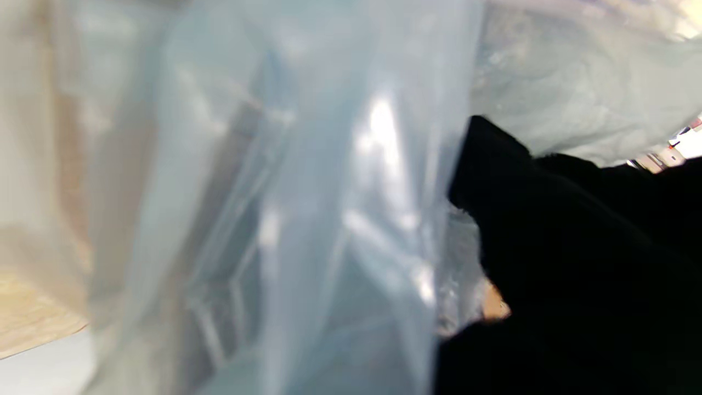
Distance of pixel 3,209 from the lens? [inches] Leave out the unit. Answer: 4.2
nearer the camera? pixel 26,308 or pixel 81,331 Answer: pixel 26,308
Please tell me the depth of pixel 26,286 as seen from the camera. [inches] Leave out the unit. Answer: 6.1
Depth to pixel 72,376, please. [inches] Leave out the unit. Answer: 9.3
